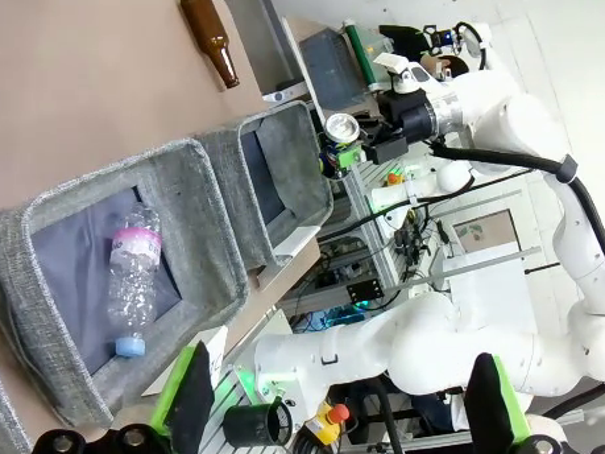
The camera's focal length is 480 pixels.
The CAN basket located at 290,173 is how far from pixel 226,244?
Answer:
29.3 cm
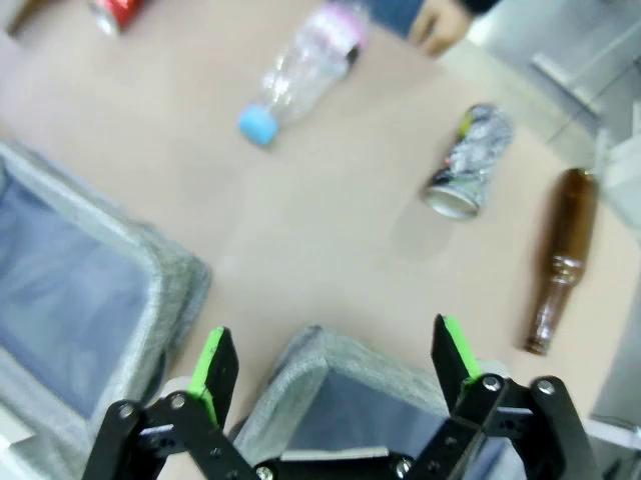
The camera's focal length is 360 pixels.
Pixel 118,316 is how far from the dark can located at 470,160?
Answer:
33.5 cm
